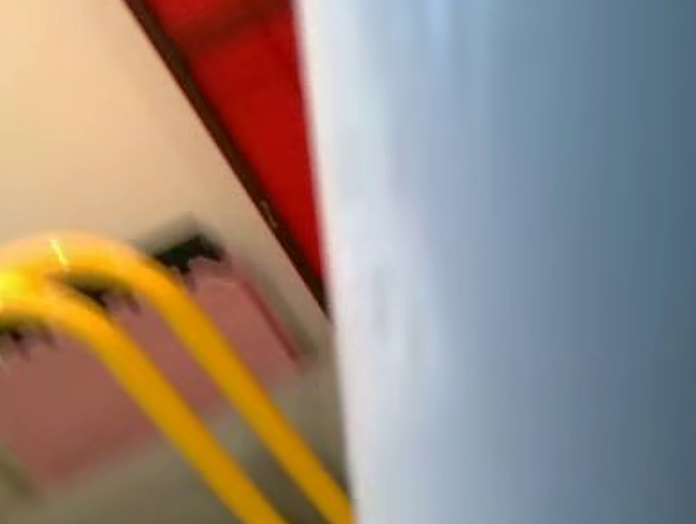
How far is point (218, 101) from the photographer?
0.95 m

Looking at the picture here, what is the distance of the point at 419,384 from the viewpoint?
6.0cm

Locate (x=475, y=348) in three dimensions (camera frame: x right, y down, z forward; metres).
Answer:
(0.010, 0.007, 0.057)

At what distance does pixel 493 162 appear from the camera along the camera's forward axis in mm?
57

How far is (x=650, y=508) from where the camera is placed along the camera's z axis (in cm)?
5.7

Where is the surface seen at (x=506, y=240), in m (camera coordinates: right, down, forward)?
(0.013, -0.002, 0.058)

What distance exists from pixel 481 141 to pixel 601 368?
0.067 feet

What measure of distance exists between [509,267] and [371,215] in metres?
0.01

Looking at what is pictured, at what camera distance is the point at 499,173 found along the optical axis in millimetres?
57

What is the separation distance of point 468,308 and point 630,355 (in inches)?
0.54

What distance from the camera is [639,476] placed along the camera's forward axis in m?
0.06

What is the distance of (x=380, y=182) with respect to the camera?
6.1 centimetres

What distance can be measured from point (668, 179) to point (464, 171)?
0.052 ft

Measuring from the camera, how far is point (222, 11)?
0.89m

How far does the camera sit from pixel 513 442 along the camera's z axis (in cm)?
5.8

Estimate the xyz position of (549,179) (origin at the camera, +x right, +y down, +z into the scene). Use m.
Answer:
(0.016, -0.007, 0.057)
